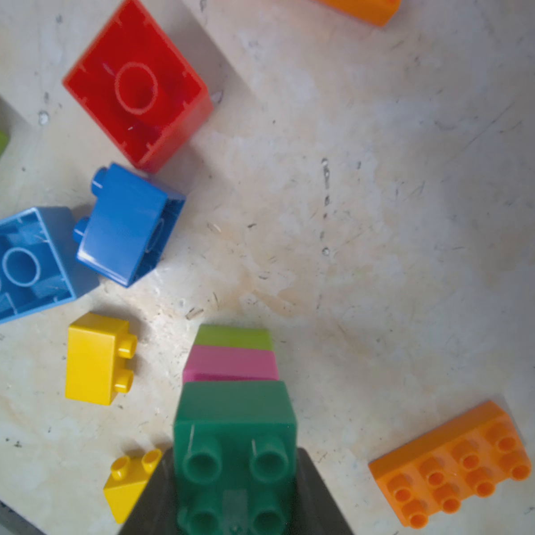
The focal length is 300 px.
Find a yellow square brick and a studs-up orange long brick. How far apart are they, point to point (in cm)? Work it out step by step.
Yellow square brick: pixel (102, 344), depth ≈ 12.0 cm
Studs-up orange long brick: pixel (453, 465), depth ≈ 13.6 cm
Difference across the image ≈ 16.1 cm
Depth difference = 13.6 − 12.0 = 1.6 cm
Total distance = √(difference across the image² + depth difference²) = √(16.1² + 1.6²) = 16.2 cm
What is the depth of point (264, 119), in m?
0.11
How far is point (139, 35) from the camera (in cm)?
9.1
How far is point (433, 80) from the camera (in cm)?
10.7
